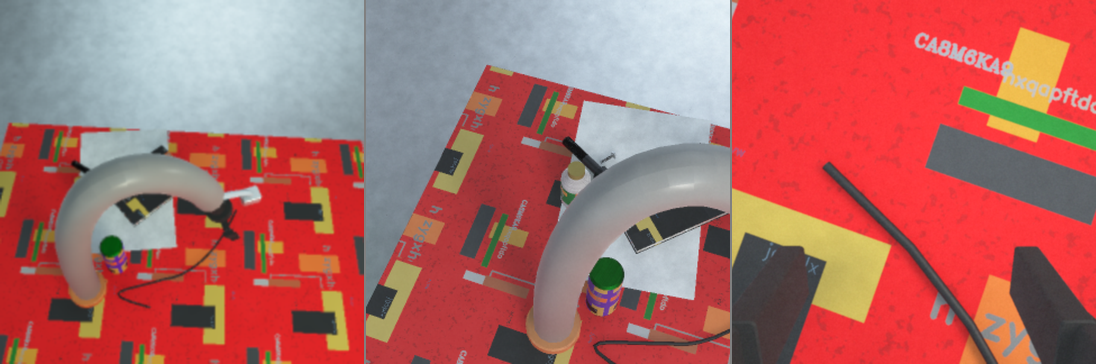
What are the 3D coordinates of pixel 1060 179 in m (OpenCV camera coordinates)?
(0.088, -0.002, 0.196)

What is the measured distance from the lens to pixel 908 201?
0.647 feet

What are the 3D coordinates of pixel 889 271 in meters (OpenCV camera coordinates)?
(-0.014, 0.054, 0.195)

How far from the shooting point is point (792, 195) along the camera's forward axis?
199 mm

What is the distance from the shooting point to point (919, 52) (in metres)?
0.201

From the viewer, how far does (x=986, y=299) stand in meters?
0.193

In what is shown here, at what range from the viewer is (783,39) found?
20.4 centimetres

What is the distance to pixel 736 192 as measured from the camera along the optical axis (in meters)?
0.200

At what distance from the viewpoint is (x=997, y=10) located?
0.661 feet

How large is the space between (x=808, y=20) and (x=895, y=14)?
0.055m

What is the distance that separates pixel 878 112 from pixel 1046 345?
15.2cm

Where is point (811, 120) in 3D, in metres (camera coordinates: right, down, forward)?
(-0.063, -0.038, 0.201)

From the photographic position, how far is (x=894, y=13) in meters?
0.203

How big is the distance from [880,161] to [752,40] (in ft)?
0.366

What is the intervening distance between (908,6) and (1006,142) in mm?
105

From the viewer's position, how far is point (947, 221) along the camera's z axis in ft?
0.643
